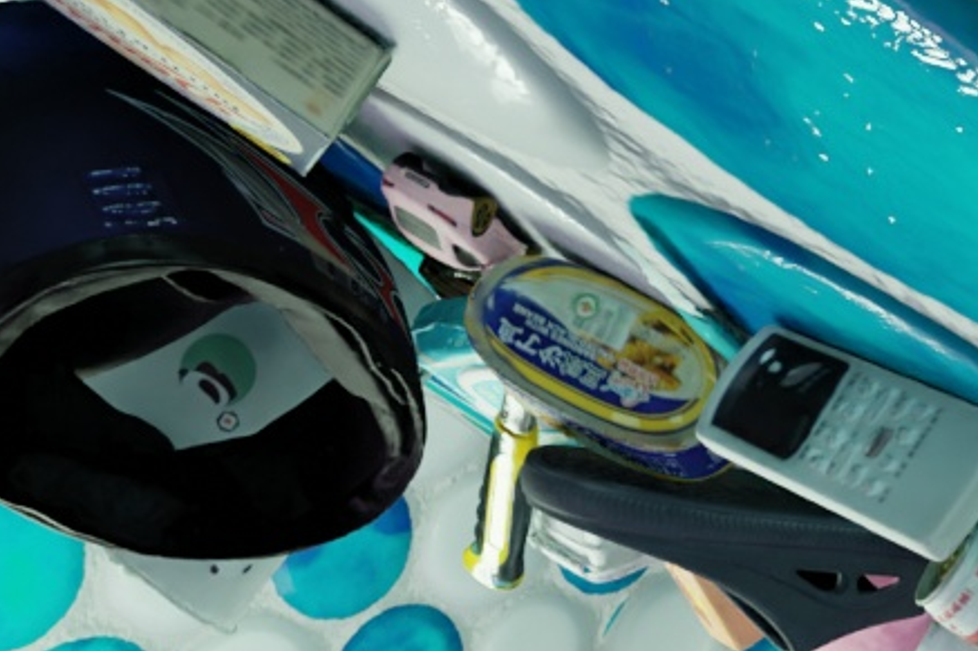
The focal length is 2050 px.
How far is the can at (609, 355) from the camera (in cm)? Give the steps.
Endpoints: (464, 324), (723, 462)
Physical span ~ 14.2 cm
Apparent span = sqrt((723 - 464)**2 + (462 - 324)**2) = 293 px
Depth = focal length * physical span / apparent span = 2050 * 14.2 / 293 = 99.4 cm
